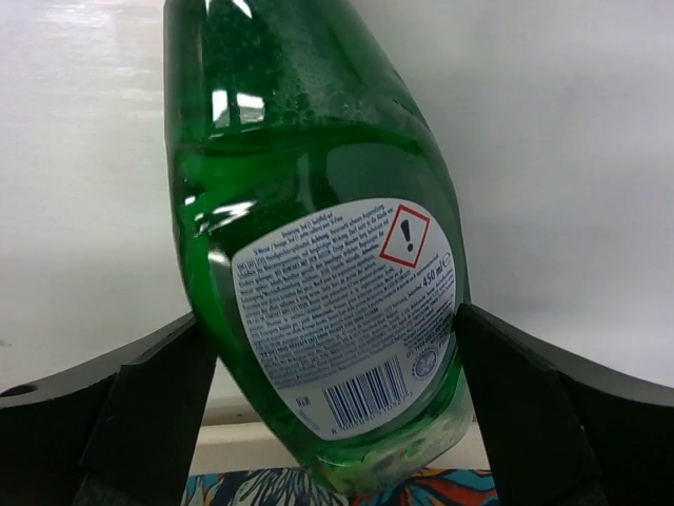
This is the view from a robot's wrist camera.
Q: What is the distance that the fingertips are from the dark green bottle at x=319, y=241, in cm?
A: 5.8 cm from the fingertips.
